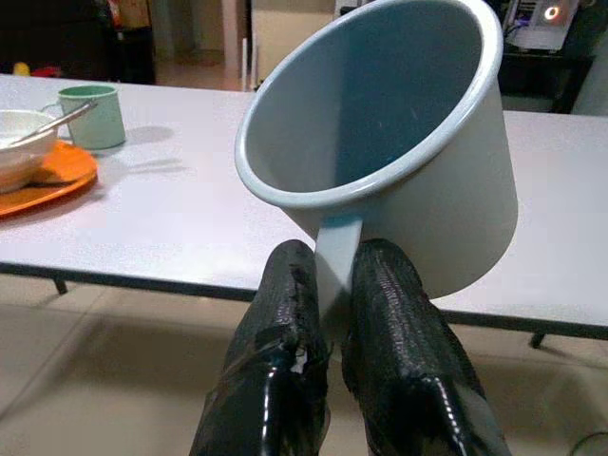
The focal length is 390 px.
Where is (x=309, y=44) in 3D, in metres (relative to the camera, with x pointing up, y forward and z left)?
(0.062, 0.133, -0.002)

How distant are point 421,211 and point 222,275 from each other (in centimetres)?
25.4

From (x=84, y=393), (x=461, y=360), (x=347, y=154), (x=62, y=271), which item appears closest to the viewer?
(x=461, y=360)

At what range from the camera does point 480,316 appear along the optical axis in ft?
0.994

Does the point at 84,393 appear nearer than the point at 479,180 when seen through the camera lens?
No

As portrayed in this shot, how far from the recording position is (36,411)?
2.928ft

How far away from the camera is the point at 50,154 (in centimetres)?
47.4

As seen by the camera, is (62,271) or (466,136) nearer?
(466,136)

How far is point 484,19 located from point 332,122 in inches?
2.67

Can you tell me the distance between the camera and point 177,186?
1.516 ft

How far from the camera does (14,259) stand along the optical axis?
0.335 meters

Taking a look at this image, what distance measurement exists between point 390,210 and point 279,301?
3.7 centimetres

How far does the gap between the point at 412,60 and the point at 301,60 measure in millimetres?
38

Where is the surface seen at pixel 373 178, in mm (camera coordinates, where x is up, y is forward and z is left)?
(10, 85, -16)

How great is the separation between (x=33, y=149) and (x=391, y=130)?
41.2 centimetres

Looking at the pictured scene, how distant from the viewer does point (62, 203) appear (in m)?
0.416

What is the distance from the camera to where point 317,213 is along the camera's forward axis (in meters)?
0.095

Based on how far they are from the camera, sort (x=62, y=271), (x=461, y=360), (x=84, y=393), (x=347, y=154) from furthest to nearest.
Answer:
(x=84, y=393), (x=62, y=271), (x=347, y=154), (x=461, y=360)

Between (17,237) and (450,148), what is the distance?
16.22 inches

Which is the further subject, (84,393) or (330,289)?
(84,393)

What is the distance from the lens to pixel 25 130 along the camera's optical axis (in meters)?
0.462

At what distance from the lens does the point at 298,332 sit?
64 millimetres

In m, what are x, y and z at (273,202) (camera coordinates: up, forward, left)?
(0.006, 0.101, 0.008)
